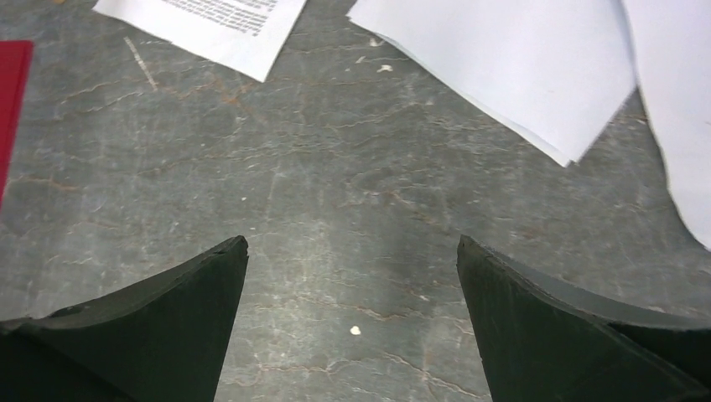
1. Is the separation between the red cover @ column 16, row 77 and the tool tip below 26 centimetres?
no
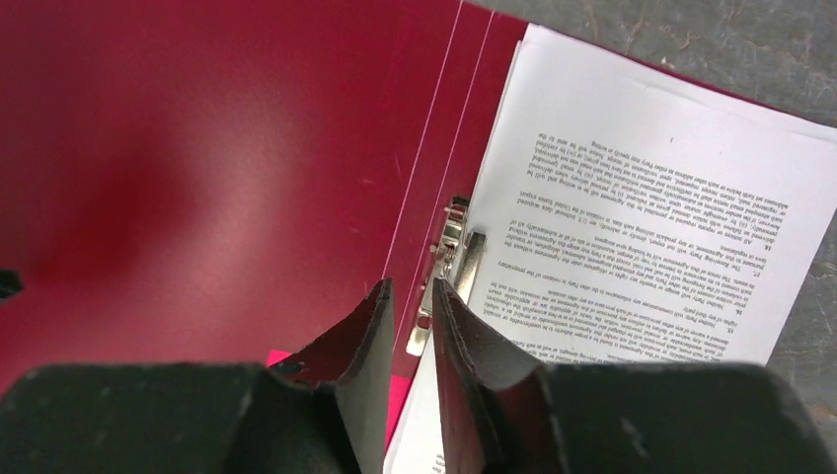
2. Is the separation between the red cover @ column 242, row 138 and the tool tip below 20 centimetres?
yes
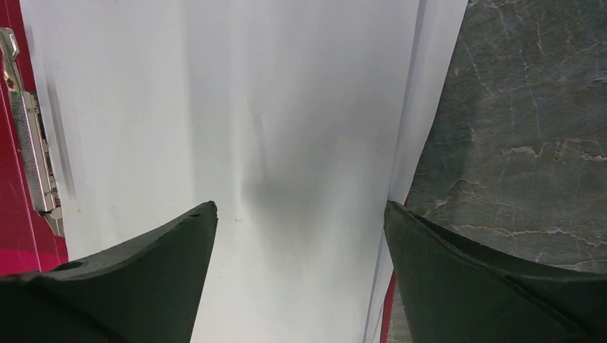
3. Is the separation between the metal clip and the tool tip below 20 centimetres?
yes
